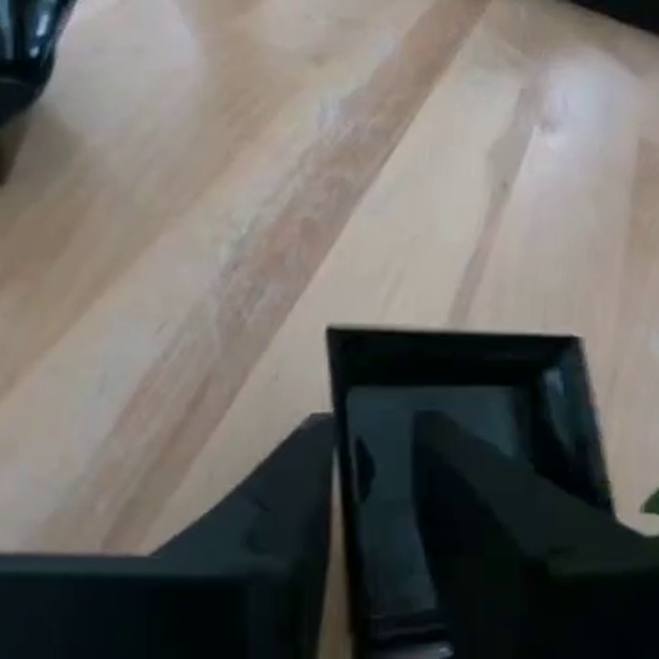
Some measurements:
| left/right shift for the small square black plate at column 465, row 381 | 2.2cm to the right |
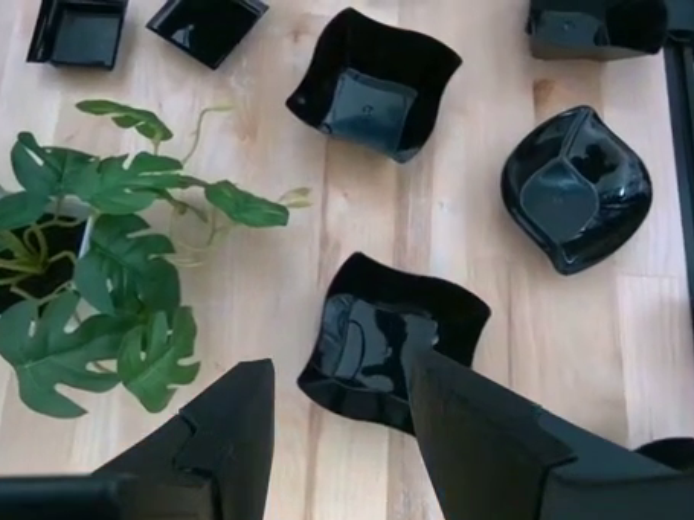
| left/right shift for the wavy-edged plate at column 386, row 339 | 4.7cm to the right |
